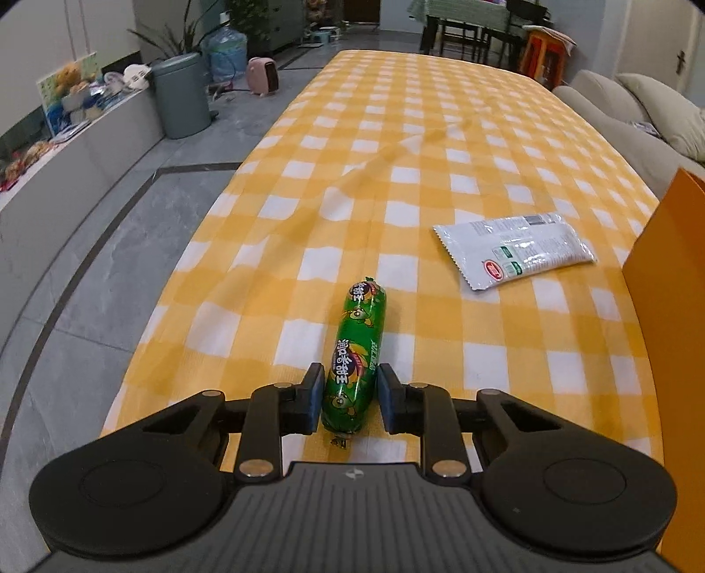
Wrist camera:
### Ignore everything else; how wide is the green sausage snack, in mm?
about 21 mm

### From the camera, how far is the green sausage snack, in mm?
about 145 mm

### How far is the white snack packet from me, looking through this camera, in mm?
about 217 mm

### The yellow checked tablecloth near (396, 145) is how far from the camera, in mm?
about 310 mm

